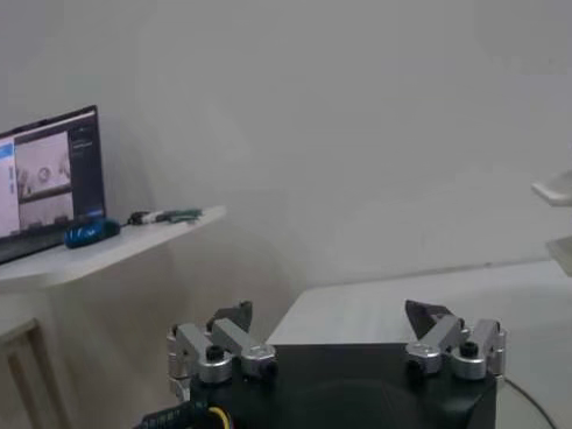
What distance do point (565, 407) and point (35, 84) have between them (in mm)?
1099

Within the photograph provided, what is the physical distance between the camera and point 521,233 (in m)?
0.638

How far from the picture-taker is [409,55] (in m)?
0.637

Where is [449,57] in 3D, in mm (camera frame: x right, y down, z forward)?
(271, -260, 618)

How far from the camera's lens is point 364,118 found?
0.684m

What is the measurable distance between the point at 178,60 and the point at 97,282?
563mm

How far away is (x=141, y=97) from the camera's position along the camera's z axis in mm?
819

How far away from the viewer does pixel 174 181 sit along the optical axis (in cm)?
83.5

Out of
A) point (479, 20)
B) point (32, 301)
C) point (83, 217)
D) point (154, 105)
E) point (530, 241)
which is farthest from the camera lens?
point (32, 301)

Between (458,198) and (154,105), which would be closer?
(458,198)

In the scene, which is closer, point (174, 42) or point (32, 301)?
point (174, 42)

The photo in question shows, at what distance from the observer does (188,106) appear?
79.0cm

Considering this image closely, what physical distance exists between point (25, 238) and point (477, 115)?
866 millimetres

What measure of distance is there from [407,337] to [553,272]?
0.927 feet

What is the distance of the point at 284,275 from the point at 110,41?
607mm

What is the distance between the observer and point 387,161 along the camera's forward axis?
687mm

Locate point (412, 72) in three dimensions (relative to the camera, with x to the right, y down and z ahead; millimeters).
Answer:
(217, -241, 641)

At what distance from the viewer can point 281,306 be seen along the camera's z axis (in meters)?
0.817

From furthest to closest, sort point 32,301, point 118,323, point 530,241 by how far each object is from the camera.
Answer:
point 32,301 > point 118,323 > point 530,241

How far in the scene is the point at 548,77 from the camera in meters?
0.577

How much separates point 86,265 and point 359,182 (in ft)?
1.548

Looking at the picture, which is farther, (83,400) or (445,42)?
(83,400)

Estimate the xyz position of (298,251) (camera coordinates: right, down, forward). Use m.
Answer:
(0.027, 0.075, 0.779)
